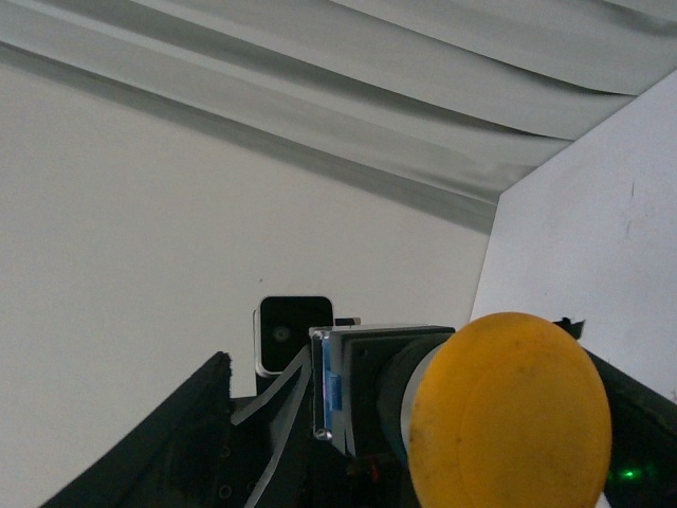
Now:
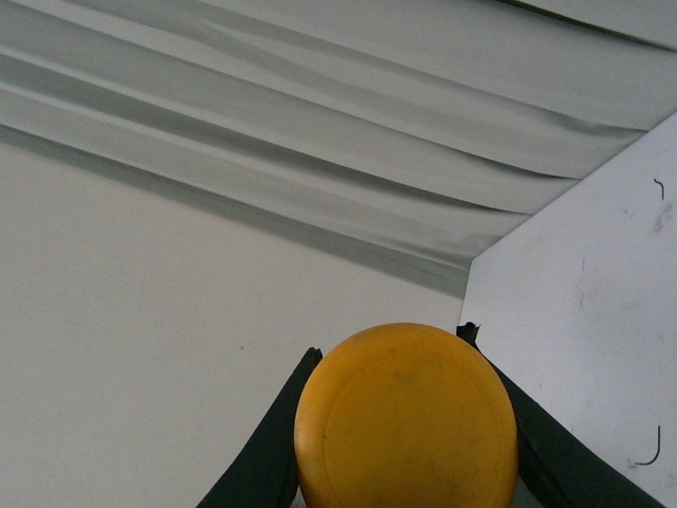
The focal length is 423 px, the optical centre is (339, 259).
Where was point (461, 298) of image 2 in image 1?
[488, 234]
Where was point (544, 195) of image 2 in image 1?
[591, 116]
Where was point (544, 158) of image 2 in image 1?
[597, 68]
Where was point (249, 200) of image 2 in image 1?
[264, 127]
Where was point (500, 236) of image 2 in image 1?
[535, 166]
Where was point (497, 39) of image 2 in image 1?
out of view
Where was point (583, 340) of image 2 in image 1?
[626, 272]
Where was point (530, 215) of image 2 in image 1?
[571, 141]
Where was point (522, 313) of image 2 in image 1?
[555, 247]
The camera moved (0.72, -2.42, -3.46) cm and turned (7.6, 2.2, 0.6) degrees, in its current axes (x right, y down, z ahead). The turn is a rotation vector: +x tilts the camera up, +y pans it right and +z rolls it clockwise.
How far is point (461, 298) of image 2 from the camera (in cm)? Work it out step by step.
In image 1: (488, 234)
Lens distortion: small
Without the rotation = (488, 234) rotated by (-7.6, -2.2, -0.6) degrees = (470, 289)
Parallax in x = 470 - 461 = 9 px, too small to triangulate
Estimated depth ≈ 95.5 cm
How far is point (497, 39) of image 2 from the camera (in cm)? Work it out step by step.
In image 1: out of view, so can't triangulate
Estimated depth ≈ 40.7 cm
